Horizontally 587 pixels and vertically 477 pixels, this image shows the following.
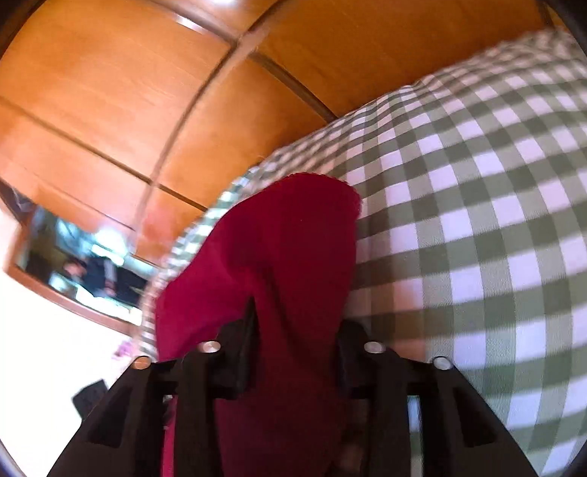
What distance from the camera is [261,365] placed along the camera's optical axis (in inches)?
3.18

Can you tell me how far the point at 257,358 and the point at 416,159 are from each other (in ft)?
0.446

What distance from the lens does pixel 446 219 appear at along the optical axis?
0.310 feet

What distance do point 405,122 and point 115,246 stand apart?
1.283 meters

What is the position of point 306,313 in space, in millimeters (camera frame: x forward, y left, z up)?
(91, -5, -30)

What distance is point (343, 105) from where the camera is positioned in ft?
0.900

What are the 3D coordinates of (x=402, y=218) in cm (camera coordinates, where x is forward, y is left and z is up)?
(11.4, -5.8, 1.1)

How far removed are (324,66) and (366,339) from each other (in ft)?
0.955

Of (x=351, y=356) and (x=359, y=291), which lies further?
(x=359, y=291)

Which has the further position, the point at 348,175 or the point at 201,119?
the point at 201,119

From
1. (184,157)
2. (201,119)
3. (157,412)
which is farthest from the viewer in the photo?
(184,157)

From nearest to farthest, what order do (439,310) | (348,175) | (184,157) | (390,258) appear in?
1. (439,310)
2. (390,258)
3. (348,175)
4. (184,157)

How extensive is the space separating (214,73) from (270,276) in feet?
0.992

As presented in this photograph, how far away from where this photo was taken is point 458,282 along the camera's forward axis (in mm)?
79

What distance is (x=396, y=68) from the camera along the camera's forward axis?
0.207 meters

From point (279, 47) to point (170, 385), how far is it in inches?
12.65

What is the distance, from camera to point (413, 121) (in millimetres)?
136

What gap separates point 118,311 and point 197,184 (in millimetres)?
2799

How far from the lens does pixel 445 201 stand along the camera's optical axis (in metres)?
0.099

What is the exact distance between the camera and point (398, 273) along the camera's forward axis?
0.337 feet

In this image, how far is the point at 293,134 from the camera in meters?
0.335

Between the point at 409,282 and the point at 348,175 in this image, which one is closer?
the point at 409,282

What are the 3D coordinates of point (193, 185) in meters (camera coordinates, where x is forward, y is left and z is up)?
(0.482, 0.223, 0.119)
